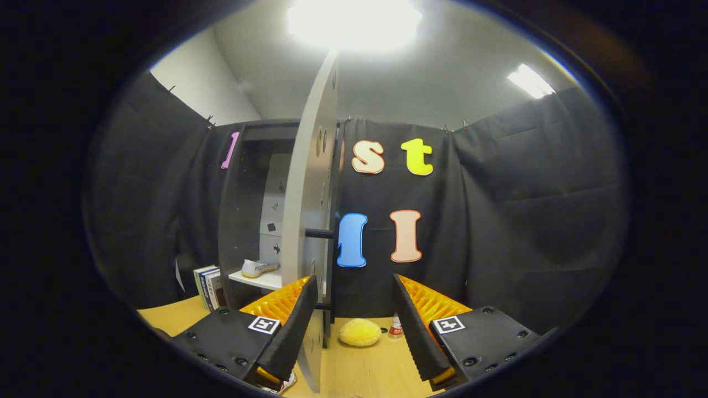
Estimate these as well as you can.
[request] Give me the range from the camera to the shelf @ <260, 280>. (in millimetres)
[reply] 486 millimeters.
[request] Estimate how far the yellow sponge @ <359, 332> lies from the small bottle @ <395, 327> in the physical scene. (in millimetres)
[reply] 130 millimeters.
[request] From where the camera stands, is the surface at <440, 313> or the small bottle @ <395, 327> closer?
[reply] The surface at <440, 313>.
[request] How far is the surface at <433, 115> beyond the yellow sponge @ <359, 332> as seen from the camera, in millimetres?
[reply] 1604 millimeters.
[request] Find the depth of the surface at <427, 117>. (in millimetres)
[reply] 2152 millimeters.
